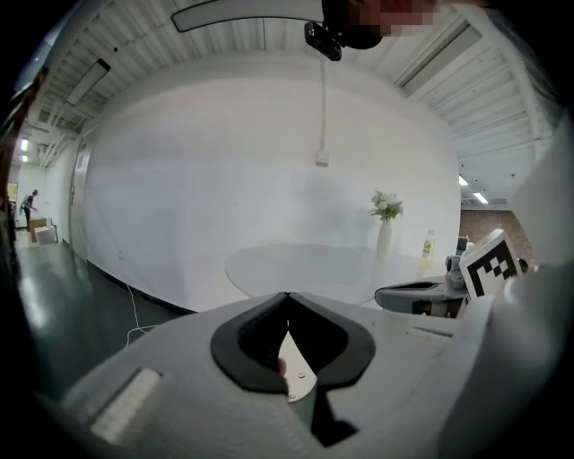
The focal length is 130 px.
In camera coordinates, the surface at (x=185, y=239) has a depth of 81.0 centimeters.
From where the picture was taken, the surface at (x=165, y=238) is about 80.1 centimeters away.
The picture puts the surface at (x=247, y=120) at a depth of 75.8 centimeters.
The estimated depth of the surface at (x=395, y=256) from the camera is 75.3 centimeters.
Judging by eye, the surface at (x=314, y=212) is 83.3 centimeters from the camera.
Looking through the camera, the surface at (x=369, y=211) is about 84.9 centimeters away.
